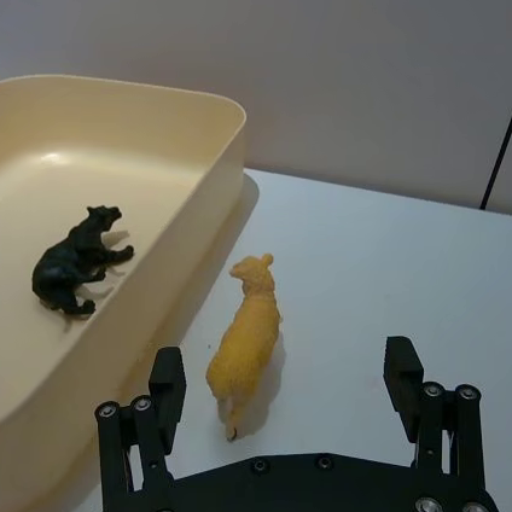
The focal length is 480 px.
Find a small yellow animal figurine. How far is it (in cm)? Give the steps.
Position in the image: (246, 338)
Edge pixels: (226, 427), (266, 254)
Apparent size = √((266 − 226)² + (427 − 254)²) = 178 px
Real size ≈ 10.1 cm
Depth = focal length × real size ÷ apparent size = 480 × 10.1 ÷ 178 = 27.2 cm
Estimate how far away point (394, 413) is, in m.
0.284
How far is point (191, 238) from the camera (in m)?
0.321
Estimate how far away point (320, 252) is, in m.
0.392
